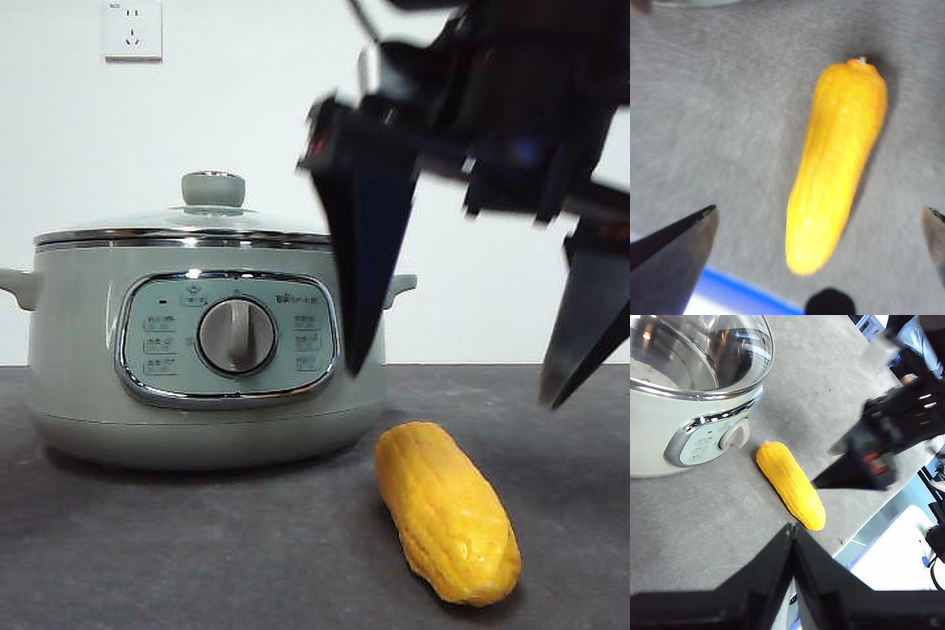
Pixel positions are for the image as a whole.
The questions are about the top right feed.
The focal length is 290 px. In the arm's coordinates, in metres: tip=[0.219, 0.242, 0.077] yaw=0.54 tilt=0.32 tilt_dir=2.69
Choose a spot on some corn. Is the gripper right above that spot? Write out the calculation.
Corn: at (834, 165)
Where the gripper would land: (836, 195)
Error right in the picture ~ -0.002 m
Error up in the picture ~ 0.018 m
Picture right, in the arm's axes = (cos(yaw), sin(yaw)) = (cos(0.54), sin(0.54)) = (0.858, 0.514)
Picture up, in the arm's axes = (-sin(yaw), cos(yaw)) = (-0.514, 0.858)
Move = error right * picture right + error up * picture up = -0.002 * (0.858, 0.514) + 0.018 * (-0.514, 0.858) = (-0.011, 0.014) m
New position = tip + move = (0.219, 0.242) + (-0.011, 0.014) = (0.208, 0.256) m
Length of the move = sqrt((-0.011)**2 + 0.014**2) = 0.018 m
Lined up (within 0.02 m)? 0.018 < 0.02, so yes
